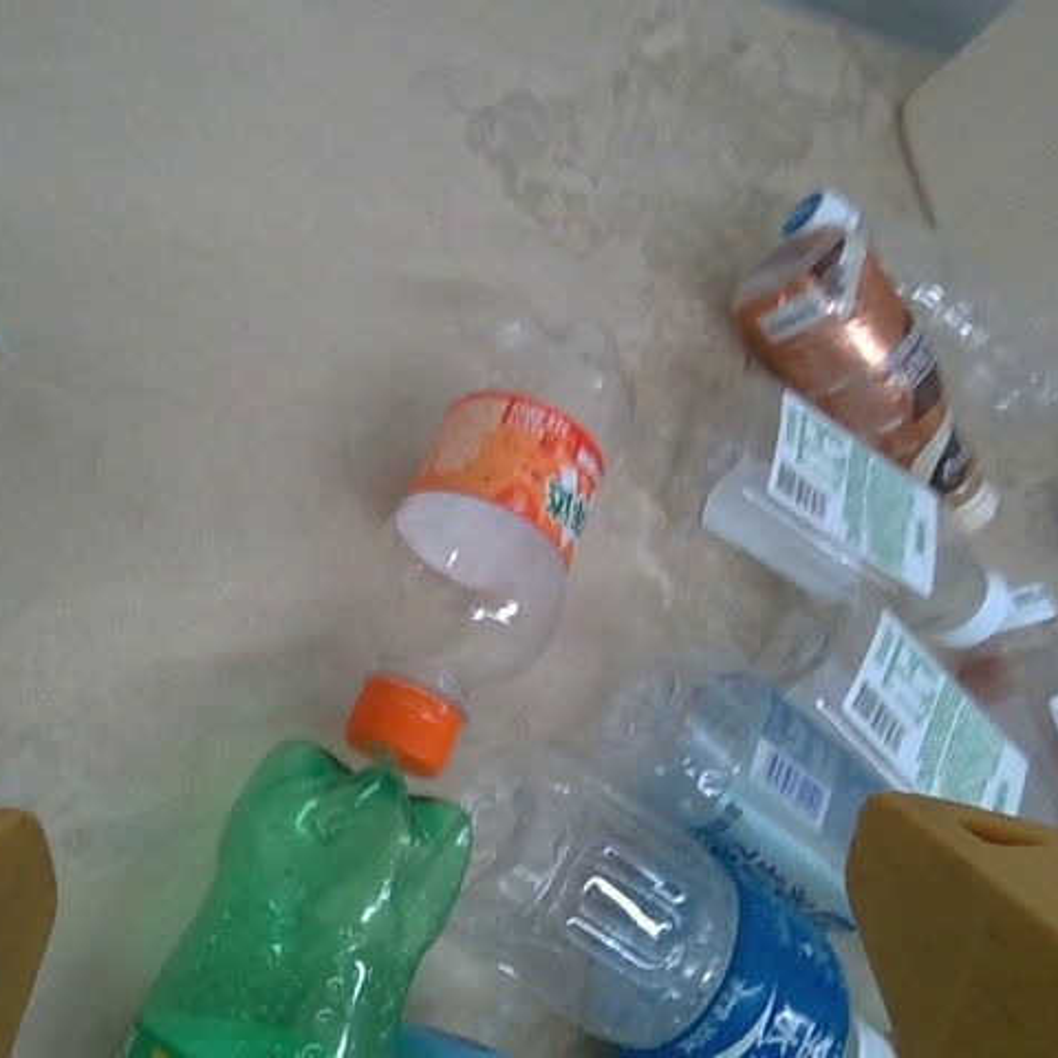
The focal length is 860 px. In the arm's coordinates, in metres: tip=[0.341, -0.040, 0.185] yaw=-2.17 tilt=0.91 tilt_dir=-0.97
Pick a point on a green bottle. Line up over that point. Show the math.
Green bottle: pixel (300, 904)
Spot straight below the gripper: (174, 847)
Error right in the picture ≈ 0.022 m
Error up in the picture ≈ -0.013 m
Picture right, in the arm's axes = (cos(yaw), sin(yaw)) = (cos(-2.17), sin(-2.17)) = (-0.564, -0.826)
Picture up, in the arm's axes = (-sin(yaw), cos(yaw)) = (0.826, -0.564)
Move = error right · picture right + error up · picture up = 0.022 · (-0.564, -0.826) + (-0.013) · (0.826, -0.564) = (-0.023, -0.011) m
Goal = tip + move = (0.341, -0.040) + (-0.023, -0.011) = (0.318, -0.051) m
Distance to move = √((-0.023)² + (-0.011)²) = 0.025 m
Lined up before moving (within 0.02 m)? 0.025 ≥ 0.02, so no
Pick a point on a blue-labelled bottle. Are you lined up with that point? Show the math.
Blue-labelled bottle: pixel (708, 959)
Spot straight below the gripper: (174, 847)
Error right in the picture ≈ 0.136 m
Error up in the picture ≈ -0.028 m
Picture right, in the arm's axes = (cos(yaw), sin(yaw)) = (cos(-2.17), sin(-2.17)) = (-0.564, -0.826)
Picture up, in the arm's axes = (-sin(yaw), cos(yaw)) = (0.826, -0.564)
Move = error right · picture right + error up · picture up = 0.136 · (-0.564, -0.826) + (-0.028) · (0.826, -0.564) = (-0.100, -0.097) m
Goal = tip + move = (0.341, -0.040) + (-0.100, -0.097) = (0.241, -0.137) m
Distance to move = √((-0.100)² + (-0.097)²) = 0.139 m
Lined up (within 0.02 m)? 0.139 ≥ 0.02, so no
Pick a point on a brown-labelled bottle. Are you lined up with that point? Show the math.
Brown-labelled bottle: pixel (851, 344)
Spot straight below the gripper: (174, 847)
Error right in the picture ≈ 0.252 m
Error up in the picture ≈ 0.205 m
Picture right, in the arm's axes = (cos(yaw), sin(yaw)) = (cos(-2.17), sin(-2.17)) = (-0.564, -0.826)
Picture up, in the arm's axes = (-sin(yaw), cos(yaw)) = (0.826, -0.564)
Move = error right · picture right + error up · picture up = 0.252 · (-0.564, -0.826) + 0.205 · (0.826, -0.564) = (0.027, -0.324) m
Goal = tip + move = (0.341, -0.040) + (0.027, -0.324) = (0.368, -0.364) m
Distance to move = √(0.027² + (-0.324)²) = 0.325 m
Lined up (within 0.02 m)? 0.325 ≥ 0.02, so no
